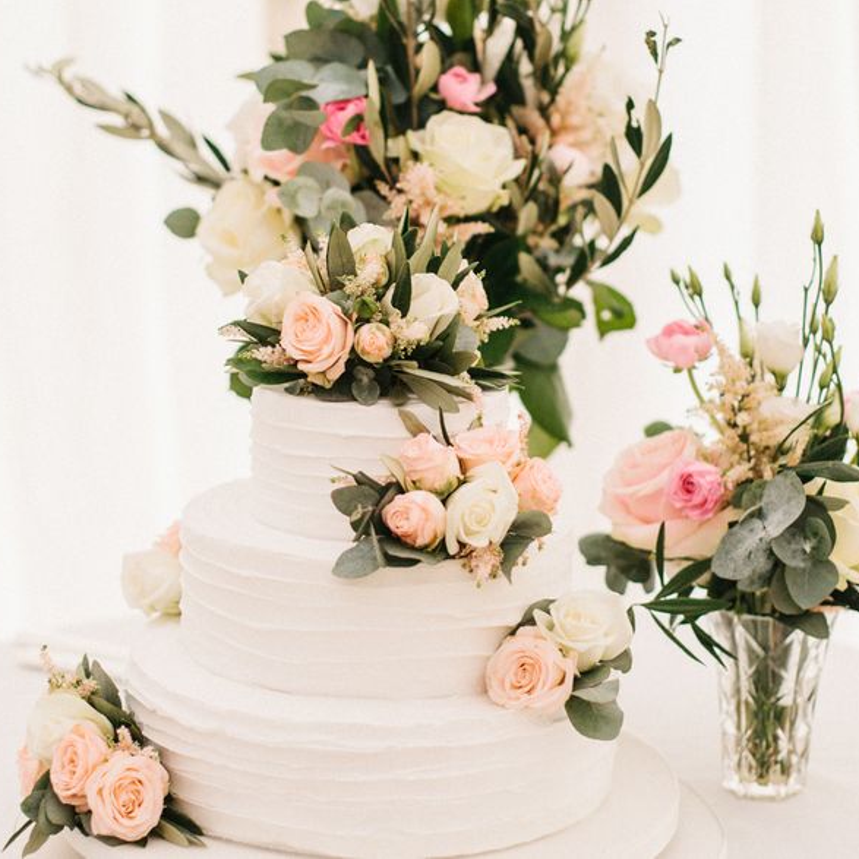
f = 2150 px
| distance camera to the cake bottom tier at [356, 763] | 1.18 metres |
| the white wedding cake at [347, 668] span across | 0.26 metres |
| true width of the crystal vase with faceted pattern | 0.06 metres |
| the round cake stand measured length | 0.36 metres |
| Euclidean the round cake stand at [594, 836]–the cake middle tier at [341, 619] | 0.19 metres |
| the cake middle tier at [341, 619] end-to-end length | 0.21 metres |
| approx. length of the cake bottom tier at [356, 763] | 0.26 metres |
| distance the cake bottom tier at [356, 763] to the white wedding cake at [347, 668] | 0.05 metres |
